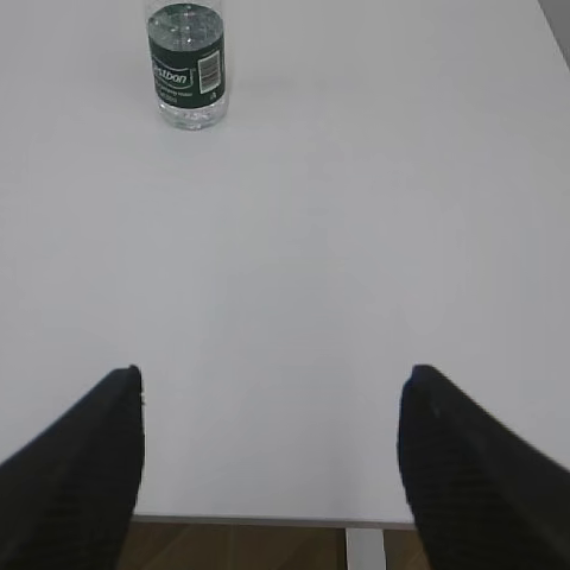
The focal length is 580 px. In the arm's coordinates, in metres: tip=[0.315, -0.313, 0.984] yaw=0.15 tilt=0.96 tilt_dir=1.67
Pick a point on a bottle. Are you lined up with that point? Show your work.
Bottle: pixel (184, 32)
Going straight down, the gripper lands at: (231, 525)
Gap right in the picture ≈ -0.041 m
Gap up in the picture ≈ 0.319 m
Picture right, in the arm's axes = (cos(yaw), sin(yaw)) = (cos(0.15), sin(0.15)) = (0.989, 0.149)
Picture up, in the arm's axes = (-sin(yaw), cos(yaw)) = (-0.149, 0.989)
Move = gap right × picture right + gap up × picture up = -0.041 × (0.989, 0.149) + 0.319 × (-0.149, 0.989) = (-0.088, 0.309) m
Goal = tip + move = (0.315, -0.313) + (-0.088, 0.309) = (0.227, -0.004) m
Length of the move = √((-0.088)² + 0.309²) = 0.321 m
Lined up (within 0.02 m)? 0.321 ≥ 0.02, so no
